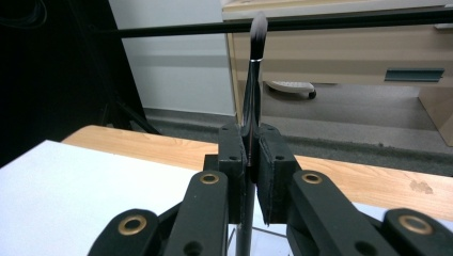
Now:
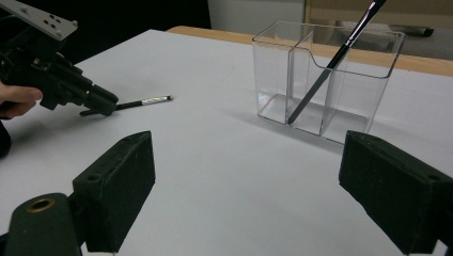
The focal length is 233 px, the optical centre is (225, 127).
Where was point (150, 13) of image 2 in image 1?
[65, 89]
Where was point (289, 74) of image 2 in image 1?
out of view
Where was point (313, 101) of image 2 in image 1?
out of view
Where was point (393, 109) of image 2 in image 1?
out of view
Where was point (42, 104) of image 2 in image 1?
out of view
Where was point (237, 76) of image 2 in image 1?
hidden
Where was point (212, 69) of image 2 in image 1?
hidden
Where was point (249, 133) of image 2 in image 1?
out of view
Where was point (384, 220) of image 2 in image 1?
on the gripper
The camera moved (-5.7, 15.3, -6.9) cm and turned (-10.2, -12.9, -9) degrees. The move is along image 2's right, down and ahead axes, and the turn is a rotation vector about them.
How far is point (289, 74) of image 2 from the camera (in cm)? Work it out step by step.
Match in image 1: out of view, so can't triangulate
Depth ≈ 23.6 cm
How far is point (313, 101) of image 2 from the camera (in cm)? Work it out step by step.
Match in image 1: out of view, so can't triangulate
Depth ≈ 23.7 cm
